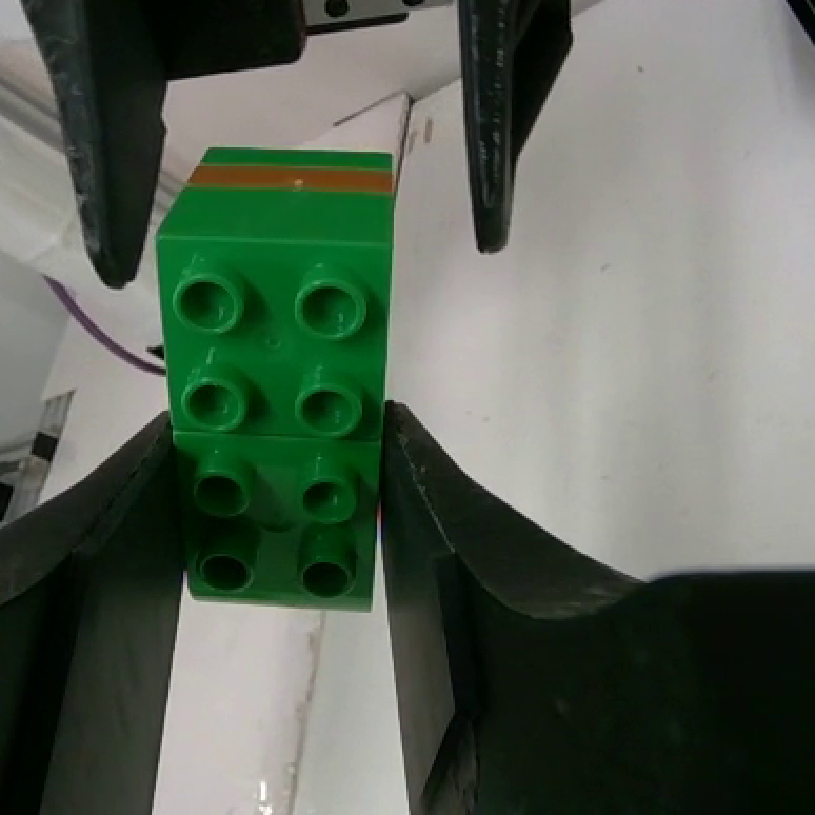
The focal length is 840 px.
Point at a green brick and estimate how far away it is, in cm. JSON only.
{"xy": [281, 510], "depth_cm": 12.7}
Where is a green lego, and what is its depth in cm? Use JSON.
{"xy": [276, 236], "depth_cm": 11.1}
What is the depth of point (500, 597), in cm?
6.5
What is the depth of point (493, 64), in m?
0.154
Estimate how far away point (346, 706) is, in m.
0.493
